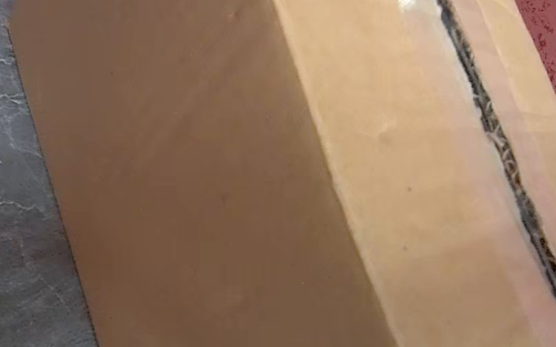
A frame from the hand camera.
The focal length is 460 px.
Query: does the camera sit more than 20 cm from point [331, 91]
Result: no
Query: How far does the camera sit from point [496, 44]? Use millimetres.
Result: about 154 mm
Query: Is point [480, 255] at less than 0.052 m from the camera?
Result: no
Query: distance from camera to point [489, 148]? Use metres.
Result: about 0.123 m
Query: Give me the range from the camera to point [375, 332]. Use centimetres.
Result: about 8.1 cm
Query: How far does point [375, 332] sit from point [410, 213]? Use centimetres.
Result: about 2.4 cm
